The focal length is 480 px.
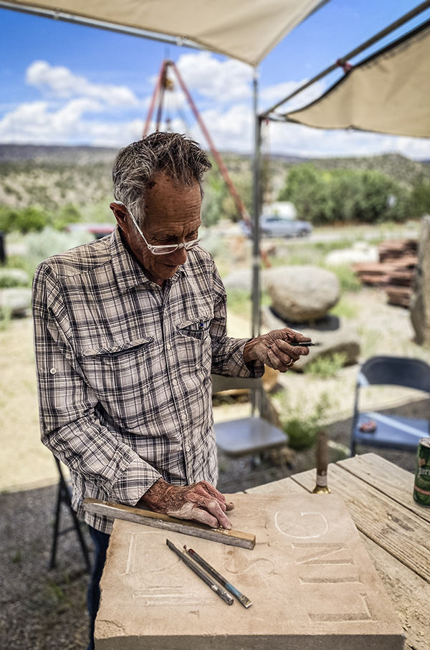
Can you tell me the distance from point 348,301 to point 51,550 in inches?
297

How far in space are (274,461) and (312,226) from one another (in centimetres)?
2540

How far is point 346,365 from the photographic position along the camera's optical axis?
601 cm

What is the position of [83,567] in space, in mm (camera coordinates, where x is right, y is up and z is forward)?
(-735, -1355, 2689)

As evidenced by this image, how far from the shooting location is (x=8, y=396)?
5.43m

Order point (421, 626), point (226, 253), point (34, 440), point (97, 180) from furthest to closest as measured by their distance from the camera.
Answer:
1. point (97, 180)
2. point (226, 253)
3. point (34, 440)
4. point (421, 626)

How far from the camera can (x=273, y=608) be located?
86cm

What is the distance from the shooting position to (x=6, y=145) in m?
24.0

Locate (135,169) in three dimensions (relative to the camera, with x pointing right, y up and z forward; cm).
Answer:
(-18, 35, 109)

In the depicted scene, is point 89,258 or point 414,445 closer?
point 89,258

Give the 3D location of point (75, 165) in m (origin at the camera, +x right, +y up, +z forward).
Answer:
(-8.79, 10.08, 30.33)

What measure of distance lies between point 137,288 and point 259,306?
215cm

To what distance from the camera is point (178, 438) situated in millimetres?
1305

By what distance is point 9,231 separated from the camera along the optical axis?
535 inches

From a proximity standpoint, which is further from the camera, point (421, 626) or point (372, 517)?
point (372, 517)

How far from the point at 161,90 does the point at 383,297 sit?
563 cm

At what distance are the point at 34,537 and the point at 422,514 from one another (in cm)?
252

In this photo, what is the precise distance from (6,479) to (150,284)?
10.2ft

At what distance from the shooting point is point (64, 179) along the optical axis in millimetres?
29000

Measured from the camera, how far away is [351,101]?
2559mm

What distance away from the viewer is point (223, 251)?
12.0m

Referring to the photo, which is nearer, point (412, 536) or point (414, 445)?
point (412, 536)

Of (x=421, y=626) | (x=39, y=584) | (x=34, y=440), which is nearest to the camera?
(x=421, y=626)
